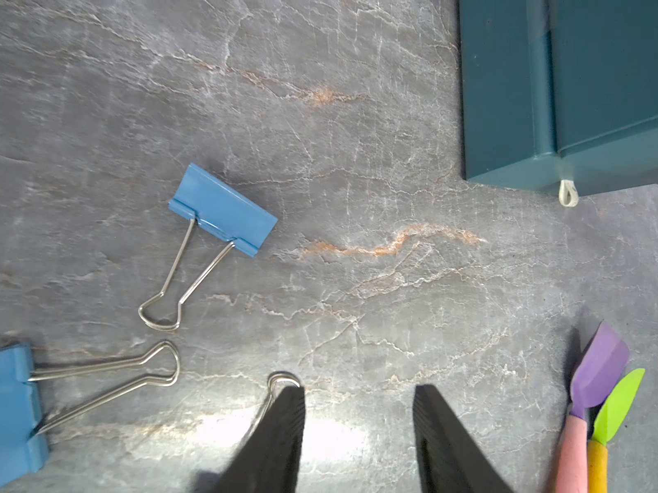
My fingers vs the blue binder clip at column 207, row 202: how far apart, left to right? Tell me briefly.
I'd say 8 cm left.
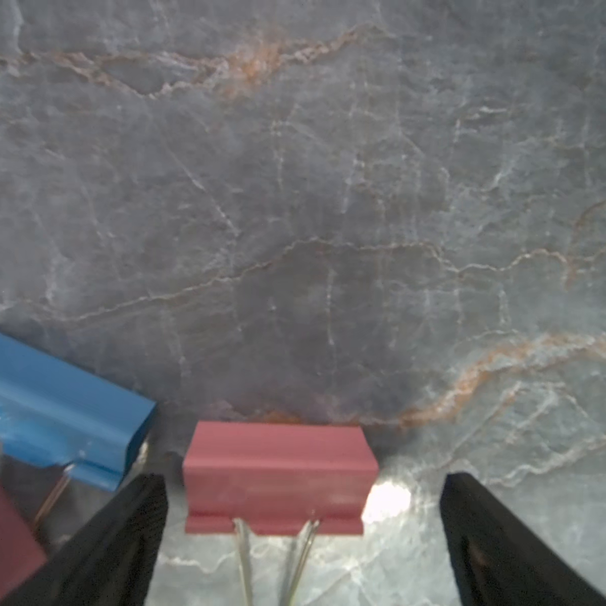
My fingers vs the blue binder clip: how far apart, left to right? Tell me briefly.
I'd say 6 cm left.
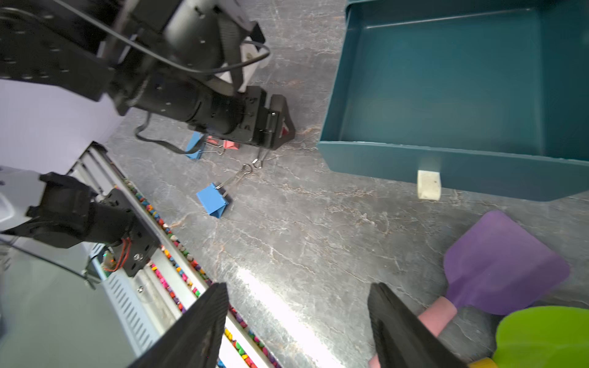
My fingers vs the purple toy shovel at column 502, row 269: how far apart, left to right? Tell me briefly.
I'd say 20 cm right.
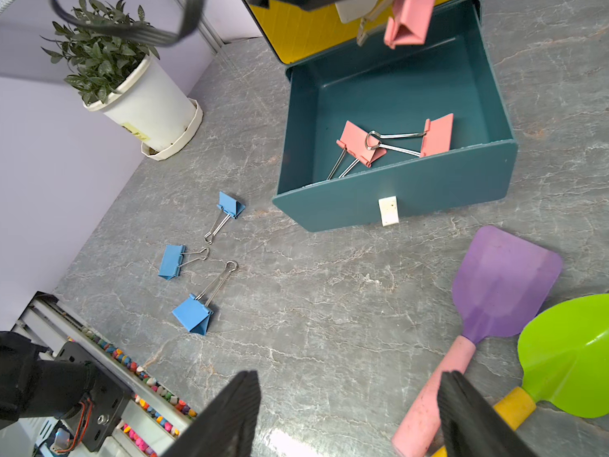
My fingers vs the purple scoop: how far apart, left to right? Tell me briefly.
I'd say 15 cm right.
